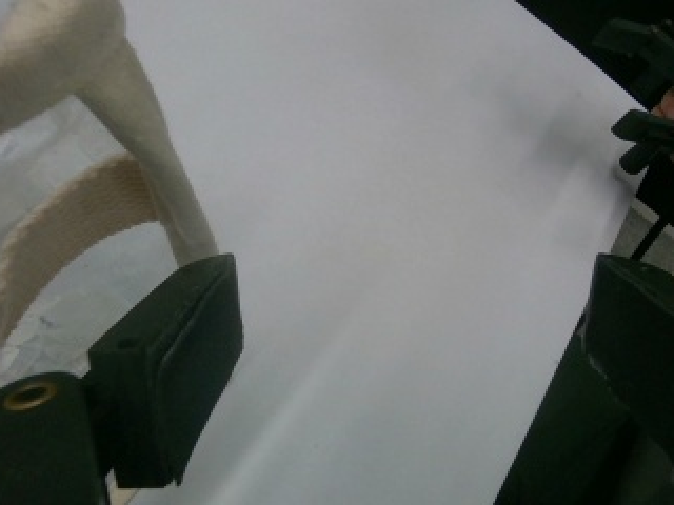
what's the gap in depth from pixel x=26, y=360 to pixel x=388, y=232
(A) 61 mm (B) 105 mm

(B) 105 mm

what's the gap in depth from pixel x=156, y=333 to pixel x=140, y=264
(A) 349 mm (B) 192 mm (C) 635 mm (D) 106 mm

(B) 192 mm

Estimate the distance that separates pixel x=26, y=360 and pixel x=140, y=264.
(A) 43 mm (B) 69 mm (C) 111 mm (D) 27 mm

(B) 69 mm

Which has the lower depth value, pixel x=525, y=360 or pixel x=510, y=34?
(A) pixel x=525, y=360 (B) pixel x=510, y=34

(A) pixel x=525, y=360

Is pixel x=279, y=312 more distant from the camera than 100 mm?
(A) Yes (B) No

(A) Yes

